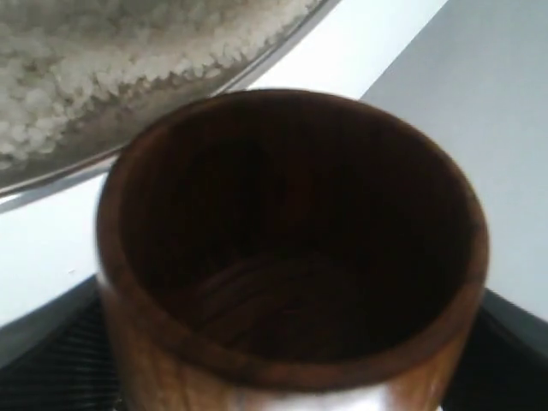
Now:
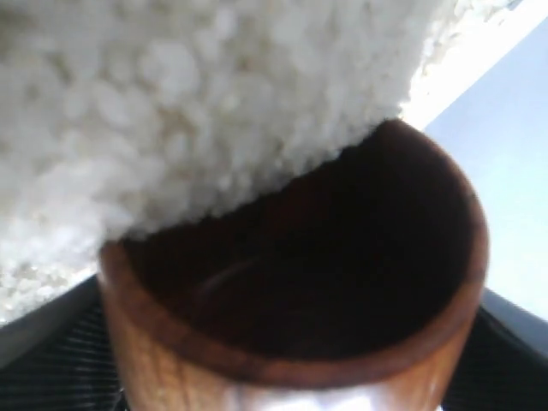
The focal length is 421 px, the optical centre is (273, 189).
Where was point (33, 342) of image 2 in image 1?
on the gripper
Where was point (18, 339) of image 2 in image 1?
on the gripper
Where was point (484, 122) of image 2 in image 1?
[469, 46]
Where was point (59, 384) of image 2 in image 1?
on the gripper
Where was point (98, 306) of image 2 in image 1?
on the gripper
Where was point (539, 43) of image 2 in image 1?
out of view
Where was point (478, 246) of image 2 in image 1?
on the gripper
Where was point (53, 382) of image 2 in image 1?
on the gripper
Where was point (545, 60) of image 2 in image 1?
out of view
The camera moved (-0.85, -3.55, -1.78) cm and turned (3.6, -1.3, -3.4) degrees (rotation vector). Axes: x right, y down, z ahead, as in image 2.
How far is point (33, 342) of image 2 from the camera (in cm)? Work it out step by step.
In image 1: it moves with the camera, so can't triangulate
Estimated depth ≈ 7.3 cm
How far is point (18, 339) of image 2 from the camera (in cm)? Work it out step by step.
In image 1: it moves with the camera, so can't triangulate
Estimated depth ≈ 7.3 cm
